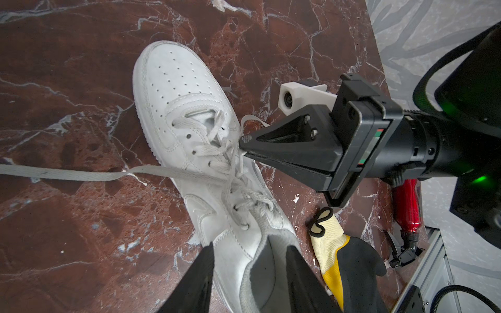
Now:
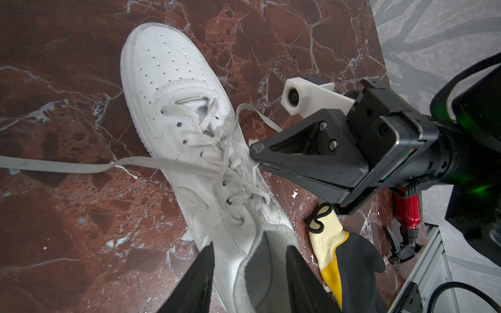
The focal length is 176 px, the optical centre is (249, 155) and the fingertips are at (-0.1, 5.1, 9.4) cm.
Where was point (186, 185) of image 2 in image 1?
[195, 192]
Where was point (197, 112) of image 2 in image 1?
[205, 123]
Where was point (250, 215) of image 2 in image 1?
[255, 220]
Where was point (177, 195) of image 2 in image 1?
[186, 202]
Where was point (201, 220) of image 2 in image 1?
[209, 226]
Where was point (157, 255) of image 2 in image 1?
[165, 259]
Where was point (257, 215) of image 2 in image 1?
[262, 221]
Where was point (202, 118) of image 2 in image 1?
[209, 130]
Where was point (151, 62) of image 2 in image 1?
[162, 78]
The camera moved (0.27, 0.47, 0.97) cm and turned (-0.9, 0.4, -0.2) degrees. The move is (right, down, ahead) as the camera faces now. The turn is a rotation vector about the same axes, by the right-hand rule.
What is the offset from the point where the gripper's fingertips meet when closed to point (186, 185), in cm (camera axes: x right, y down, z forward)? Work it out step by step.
Match in image 1: (195, 192)
Lens distortion: small
Corrected for the turn = (195, 192) rotated by (0.9, -0.4, 0.2) degrees = (194, 189)
Shift in x = 194 - 186 = 8 px, too small to triangulate
Depth ≈ 12.9 cm
Right of the camera ≈ -4.6 cm
Down from the camera ≈ 2.0 cm
Offset = (right, down, depth) - fingertips = (-4.6, 2.0, 12.9) - (-0.1, 5.1, 9.4) = (-4.5, -3.1, 3.5) cm
Between the fingers? no
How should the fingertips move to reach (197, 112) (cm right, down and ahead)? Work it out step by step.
Match in image 1: (205, 123)
Lens distortion: small
Corrected for the turn = (205, 123) rotated by (0.9, -0.4, 0.2) degrees = (204, 120)
Shift in y = 120 - 112 = 8 px, too small to triangulate
Depth ≈ 14.1 cm
Right of the camera ≈ -4.1 cm
Down from the camera ≈ -3.3 cm
Offset = (right, down, depth) - fingertips = (-4.1, -3.3, 14.1) - (-0.1, 5.1, 9.4) = (-4.0, -8.4, 4.7) cm
Between the fingers? no
